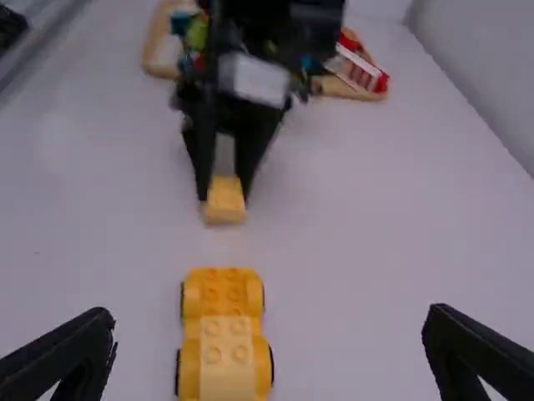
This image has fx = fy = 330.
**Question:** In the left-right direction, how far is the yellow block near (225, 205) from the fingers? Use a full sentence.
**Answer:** The side-to-side move that centers the gripper on the yellow block near (225, 205) is 3.8 cm left.

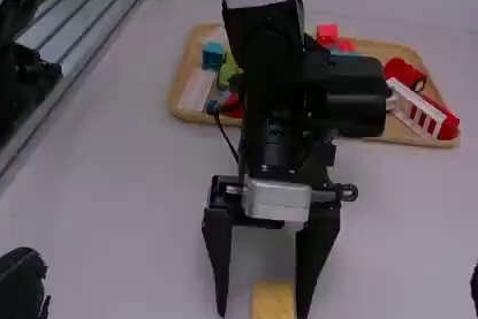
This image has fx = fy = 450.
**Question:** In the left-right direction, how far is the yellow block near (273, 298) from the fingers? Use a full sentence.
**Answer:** The side-to-side move that centers the gripper on the yellow block near (273, 298) is 1.0 cm right.

